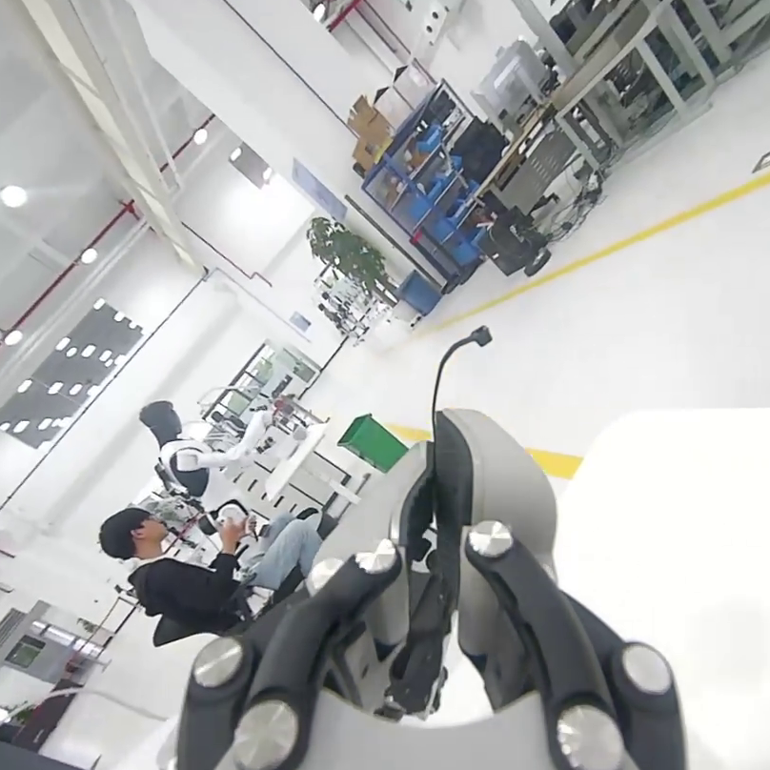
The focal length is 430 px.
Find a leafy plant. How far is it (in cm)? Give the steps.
Position in the image: (334, 244)
Edge pixels: (309, 228), (387, 278)
Size in the image = √((387 − 309)² + (278 − 228)²) = 93 px
True size ≈ 119.6 cm
Depth = focal length × true size / size in the image = 430 × 119.6 / 93 = 553.0 cm
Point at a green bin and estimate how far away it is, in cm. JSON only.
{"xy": [368, 439], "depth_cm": 263.1}
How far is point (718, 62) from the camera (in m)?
2.820
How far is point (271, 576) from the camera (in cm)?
206.6
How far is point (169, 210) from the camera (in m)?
5.630
